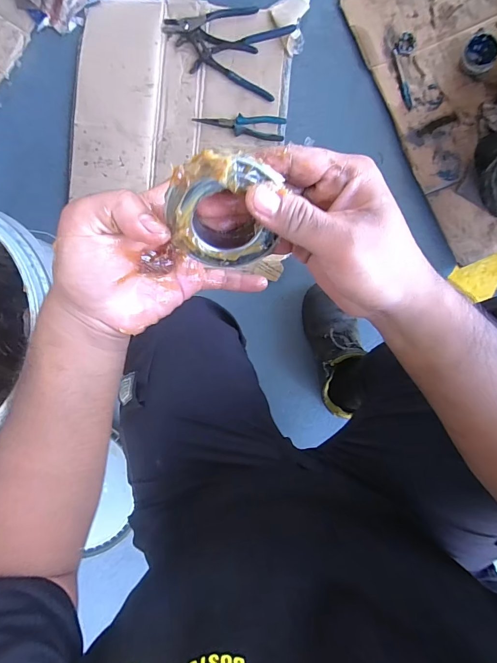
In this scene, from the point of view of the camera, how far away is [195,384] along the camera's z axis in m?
0.50

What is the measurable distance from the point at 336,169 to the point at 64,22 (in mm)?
972

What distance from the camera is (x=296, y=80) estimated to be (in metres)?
0.78

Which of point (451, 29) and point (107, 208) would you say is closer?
point (107, 208)

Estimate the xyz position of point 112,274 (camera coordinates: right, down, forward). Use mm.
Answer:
(-87, -36, 227)

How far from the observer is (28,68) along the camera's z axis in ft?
2.62

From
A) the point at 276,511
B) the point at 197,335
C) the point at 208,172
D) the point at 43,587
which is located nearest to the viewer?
the point at 208,172

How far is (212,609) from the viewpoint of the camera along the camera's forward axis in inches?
9.09

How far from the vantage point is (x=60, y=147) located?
0.78 m

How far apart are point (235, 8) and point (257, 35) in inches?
3.45

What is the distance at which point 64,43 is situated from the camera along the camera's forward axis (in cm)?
79.6

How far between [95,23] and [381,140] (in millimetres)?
690

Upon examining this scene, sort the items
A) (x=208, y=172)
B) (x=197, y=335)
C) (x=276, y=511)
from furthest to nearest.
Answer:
(x=197, y=335) → (x=276, y=511) → (x=208, y=172)

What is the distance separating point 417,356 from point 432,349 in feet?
0.04

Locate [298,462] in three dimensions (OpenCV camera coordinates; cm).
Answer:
(6.1, 16.0, 43.8)

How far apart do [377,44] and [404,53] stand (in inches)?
2.48

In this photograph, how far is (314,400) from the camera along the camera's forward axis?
2.575ft

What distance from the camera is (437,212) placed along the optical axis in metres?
0.75

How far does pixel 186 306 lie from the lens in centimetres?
54.8

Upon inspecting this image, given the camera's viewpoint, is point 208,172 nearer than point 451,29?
Yes

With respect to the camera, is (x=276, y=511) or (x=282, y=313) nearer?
(x=276, y=511)

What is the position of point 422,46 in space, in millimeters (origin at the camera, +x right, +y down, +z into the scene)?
(390, -638, 771)

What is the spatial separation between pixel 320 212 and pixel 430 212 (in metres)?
0.69
